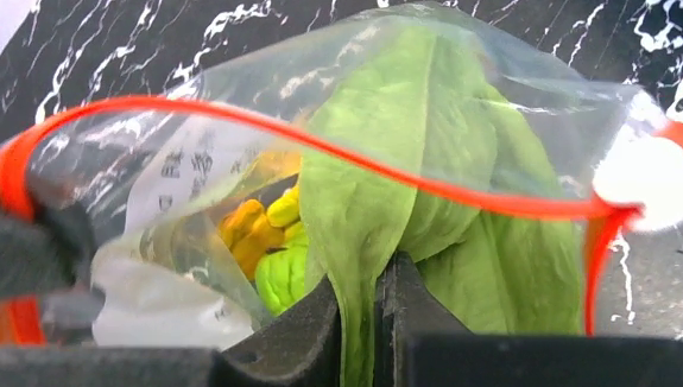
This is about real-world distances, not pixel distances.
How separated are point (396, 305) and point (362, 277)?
26mm

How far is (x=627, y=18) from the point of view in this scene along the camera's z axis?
11.99 inches

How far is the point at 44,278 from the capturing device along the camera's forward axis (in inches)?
3.97

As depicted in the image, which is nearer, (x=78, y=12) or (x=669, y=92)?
(x=669, y=92)

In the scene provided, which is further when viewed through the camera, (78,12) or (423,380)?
(78,12)

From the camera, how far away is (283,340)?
8.3 centimetres

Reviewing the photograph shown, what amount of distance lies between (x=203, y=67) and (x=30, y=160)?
37.4 cm

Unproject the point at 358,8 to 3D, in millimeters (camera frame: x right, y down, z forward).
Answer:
(14, -141, 397)

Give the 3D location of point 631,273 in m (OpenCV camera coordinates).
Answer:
(0.158, 0.044, 0.264)

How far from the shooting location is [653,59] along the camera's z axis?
0.29 m

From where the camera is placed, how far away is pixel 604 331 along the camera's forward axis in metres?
0.26

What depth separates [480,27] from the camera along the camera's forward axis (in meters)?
0.34

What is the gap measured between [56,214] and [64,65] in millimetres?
495

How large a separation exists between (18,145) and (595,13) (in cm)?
32.8

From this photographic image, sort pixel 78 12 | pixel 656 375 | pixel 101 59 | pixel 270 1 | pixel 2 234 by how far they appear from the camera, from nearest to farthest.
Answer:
pixel 656 375, pixel 2 234, pixel 270 1, pixel 101 59, pixel 78 12

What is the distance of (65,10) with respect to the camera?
0.56 m

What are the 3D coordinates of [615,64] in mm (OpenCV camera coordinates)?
(169, -79, 300)

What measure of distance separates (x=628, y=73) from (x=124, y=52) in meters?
0.43

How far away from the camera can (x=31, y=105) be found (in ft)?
1.75

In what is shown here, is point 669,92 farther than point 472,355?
Yes

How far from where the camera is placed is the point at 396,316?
9.1 centimetres

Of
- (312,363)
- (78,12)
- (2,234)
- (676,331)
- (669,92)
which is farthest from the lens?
(78,12)

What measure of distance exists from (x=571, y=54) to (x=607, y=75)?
0.03m
